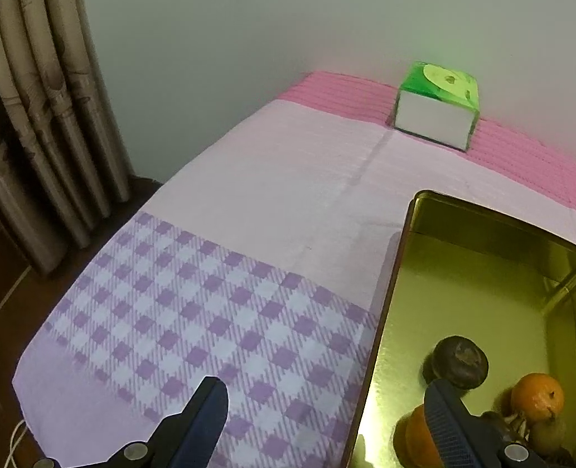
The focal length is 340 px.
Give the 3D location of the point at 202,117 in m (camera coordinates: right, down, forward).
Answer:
(-0.199, -0.270, 0.744)

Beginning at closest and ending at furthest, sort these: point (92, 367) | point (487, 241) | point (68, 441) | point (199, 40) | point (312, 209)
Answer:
1. point (68, 441)
2. point (92, 367)
3. point (487, 241)
4. point (312, 209)
5. point (199, 40)

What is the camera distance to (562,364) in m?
0.186

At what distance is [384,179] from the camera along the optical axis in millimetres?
325

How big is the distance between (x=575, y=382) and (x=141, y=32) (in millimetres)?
924

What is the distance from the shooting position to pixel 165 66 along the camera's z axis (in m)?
0.682

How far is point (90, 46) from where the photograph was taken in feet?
2.360

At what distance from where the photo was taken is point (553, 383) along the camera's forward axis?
0.500 feet

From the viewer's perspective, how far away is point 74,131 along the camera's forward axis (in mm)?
796

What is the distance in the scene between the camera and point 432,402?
96 millimetres

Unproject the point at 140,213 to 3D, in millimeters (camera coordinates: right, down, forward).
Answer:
(-139, -23, 302)

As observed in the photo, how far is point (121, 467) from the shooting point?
0.060 metres

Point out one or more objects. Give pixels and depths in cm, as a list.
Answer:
- checked cloth [212,305]: 23.4 cm

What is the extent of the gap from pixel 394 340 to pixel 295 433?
0.089 metres

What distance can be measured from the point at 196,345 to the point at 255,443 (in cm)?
7.6

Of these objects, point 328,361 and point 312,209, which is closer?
point 328,361

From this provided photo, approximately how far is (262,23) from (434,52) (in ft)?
0.942

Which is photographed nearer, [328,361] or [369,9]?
[328,361]
